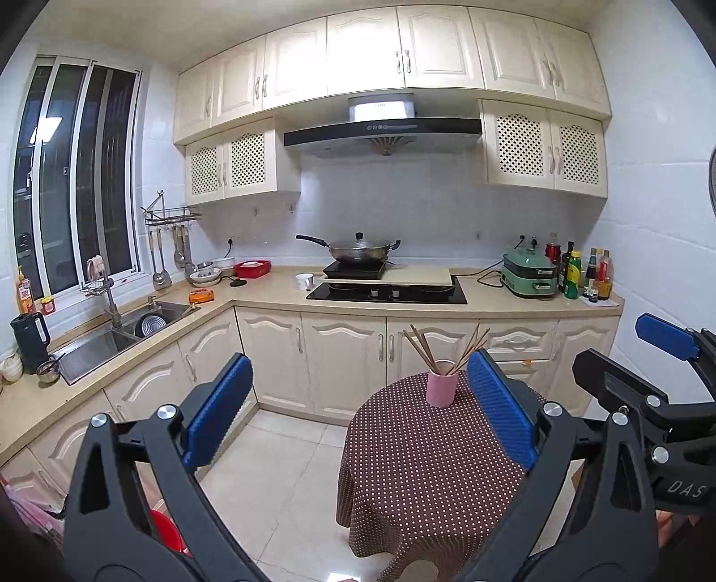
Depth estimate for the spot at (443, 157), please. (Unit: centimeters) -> approximately 144 cm
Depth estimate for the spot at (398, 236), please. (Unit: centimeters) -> approximately 163 cm
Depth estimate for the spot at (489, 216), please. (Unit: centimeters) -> approximately 147 cm
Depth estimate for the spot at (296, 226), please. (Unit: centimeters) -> approximately 177 cm
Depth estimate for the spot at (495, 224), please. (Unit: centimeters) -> approximately 147 cm
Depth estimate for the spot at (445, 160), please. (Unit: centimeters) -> approximately 144 cm
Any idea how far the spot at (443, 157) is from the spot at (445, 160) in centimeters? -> approximately 2 cm
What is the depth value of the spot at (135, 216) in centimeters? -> approximately 120 cm
